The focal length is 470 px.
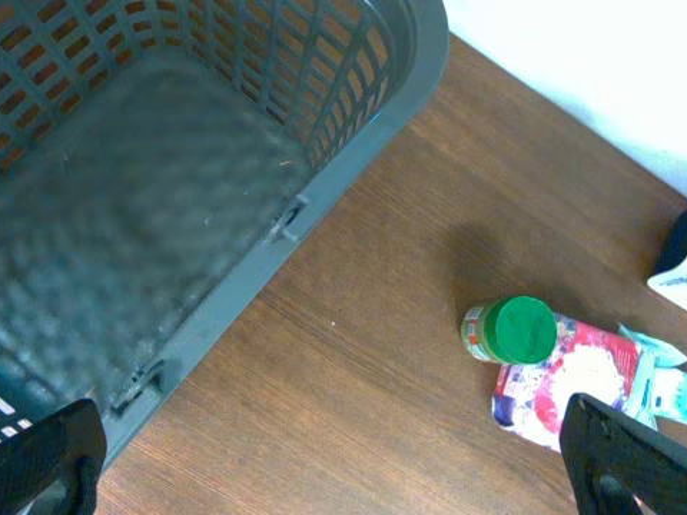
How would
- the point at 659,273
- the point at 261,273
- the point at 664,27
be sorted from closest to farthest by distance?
the point at 261,273 < the point at 664,27 < the point at 659,273

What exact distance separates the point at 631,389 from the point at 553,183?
25.3 cm

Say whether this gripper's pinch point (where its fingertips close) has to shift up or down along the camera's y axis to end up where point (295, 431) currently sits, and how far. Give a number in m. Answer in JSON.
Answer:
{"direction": "down", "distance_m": 0.145}

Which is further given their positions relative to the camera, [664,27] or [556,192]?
[556,192]

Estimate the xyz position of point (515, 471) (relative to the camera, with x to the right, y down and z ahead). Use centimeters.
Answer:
(18.9, 23.5, 51.0)

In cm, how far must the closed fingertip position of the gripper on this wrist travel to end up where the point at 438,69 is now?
21.5

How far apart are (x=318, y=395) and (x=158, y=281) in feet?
0.658

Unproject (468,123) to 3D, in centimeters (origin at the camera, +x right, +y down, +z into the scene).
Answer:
(15.5, -16.6, 57.7)

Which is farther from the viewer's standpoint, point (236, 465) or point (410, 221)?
point (410, 221)

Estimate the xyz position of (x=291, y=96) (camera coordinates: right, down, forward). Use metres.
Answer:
(-0.049, -0.150, 0.433)

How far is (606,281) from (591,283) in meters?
0.020

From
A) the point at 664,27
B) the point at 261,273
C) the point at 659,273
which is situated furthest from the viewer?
the point at 659,273

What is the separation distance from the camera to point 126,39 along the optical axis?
0.445m

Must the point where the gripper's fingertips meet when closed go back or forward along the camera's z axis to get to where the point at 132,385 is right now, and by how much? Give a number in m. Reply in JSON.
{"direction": "forward", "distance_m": 0.104}

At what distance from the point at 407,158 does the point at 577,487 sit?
49.3 centimetres

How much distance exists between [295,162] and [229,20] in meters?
0.149

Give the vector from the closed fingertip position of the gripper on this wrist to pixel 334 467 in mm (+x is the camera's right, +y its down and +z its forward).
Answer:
(-7, 183, 383)

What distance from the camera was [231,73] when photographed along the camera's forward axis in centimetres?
47.1

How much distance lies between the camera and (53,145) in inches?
17.69

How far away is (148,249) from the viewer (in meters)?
0.452

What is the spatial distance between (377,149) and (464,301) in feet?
1.108

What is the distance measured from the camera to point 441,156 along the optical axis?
0.563 m

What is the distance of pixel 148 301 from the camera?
0.444 metres

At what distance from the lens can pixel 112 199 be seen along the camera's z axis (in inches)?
17.87

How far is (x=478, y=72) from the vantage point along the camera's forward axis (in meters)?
0.593

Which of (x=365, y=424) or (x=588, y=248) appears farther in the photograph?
(x=588, y=248)

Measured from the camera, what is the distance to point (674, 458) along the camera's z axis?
68 millimetres
